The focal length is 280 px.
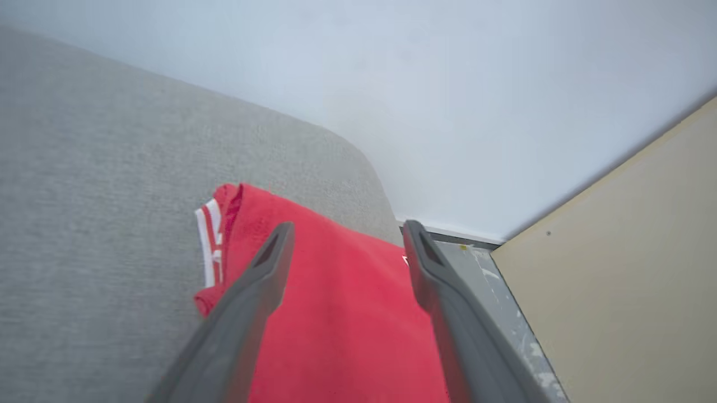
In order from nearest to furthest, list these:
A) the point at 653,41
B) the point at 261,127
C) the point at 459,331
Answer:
the point at 459,331
the point at 261,127
the point at 653,41

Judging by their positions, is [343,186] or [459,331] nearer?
[459,331]

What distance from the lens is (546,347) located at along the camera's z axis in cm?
84.3

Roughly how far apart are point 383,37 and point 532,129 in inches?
16.05

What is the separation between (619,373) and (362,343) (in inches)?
36.39

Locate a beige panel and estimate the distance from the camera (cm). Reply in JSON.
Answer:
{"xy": [627, 279], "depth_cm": 70.3}

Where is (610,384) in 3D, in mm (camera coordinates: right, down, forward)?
(666, 433, 697)

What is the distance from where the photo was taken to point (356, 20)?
0.380 metres

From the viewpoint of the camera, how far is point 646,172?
0.698 metres

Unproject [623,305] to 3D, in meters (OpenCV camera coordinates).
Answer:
(0.695, 0.220, 0.702)

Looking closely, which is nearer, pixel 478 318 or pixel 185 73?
pixel 478 318

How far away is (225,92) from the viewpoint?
41.3cm

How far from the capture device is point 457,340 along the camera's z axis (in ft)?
0.219

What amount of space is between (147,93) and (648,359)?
1084mm

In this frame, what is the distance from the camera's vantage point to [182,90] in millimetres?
260

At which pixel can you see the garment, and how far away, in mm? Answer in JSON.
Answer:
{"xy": [336, 313], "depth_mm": 153}

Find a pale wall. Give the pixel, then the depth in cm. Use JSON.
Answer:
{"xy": [448, 112], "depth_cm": 52.9}

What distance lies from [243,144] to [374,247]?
15.3cm

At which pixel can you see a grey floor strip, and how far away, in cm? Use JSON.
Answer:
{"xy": [493, 290], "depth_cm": 91.1}

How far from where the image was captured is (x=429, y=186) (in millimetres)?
680

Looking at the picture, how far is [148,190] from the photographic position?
174mm
